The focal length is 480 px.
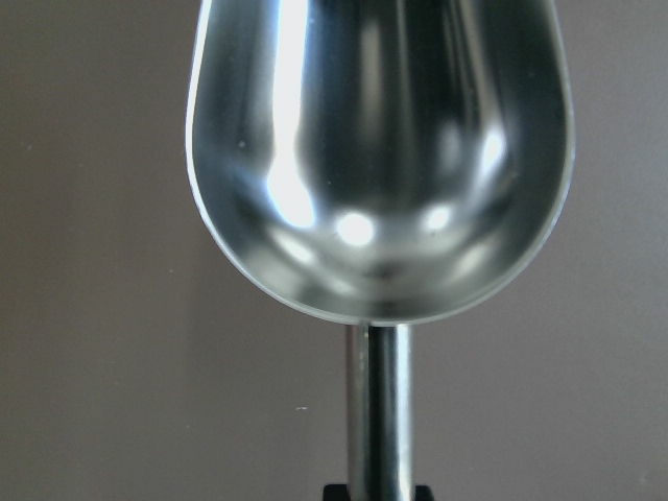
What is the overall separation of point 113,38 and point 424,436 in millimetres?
254

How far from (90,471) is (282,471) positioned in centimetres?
9.9

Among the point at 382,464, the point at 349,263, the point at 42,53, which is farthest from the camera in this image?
the point at 42,53

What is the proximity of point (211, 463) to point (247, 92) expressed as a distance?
0.665 ft

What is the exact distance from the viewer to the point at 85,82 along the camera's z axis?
9.20 inches

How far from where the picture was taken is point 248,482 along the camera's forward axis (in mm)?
252

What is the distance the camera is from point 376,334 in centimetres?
10.9

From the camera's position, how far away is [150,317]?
0.244 meters

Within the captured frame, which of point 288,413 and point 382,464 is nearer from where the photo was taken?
point 382,464

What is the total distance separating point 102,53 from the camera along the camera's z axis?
23.3 centimetres

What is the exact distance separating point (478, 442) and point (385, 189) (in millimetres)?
188

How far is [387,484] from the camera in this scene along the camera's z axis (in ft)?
0.331

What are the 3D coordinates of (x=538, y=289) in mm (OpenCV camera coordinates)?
(105, 21, 250)

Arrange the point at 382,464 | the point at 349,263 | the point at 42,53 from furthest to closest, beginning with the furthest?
1. the point at 42,53
2. the point at 349,263
3. the point at 382,464

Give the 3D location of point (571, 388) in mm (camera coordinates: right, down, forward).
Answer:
(125, 74, 255)

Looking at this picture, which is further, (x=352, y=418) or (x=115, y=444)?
(x=115, y=444)

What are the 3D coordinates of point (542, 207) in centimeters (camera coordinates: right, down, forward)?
(5.7, -1.2, 13.3)

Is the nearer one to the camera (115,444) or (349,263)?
(349,263)

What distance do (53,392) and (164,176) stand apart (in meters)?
0.124

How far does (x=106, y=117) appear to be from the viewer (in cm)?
23.6

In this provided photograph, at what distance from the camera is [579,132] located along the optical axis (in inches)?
9.61

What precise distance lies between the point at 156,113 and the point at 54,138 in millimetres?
51

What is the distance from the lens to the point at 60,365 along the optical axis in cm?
24.4
